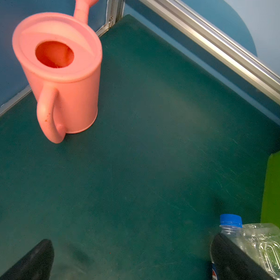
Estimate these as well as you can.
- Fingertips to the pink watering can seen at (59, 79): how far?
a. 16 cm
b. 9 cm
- a.
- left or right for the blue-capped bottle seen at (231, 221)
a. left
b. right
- b.
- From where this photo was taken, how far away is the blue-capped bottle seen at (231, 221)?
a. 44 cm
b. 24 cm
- b.
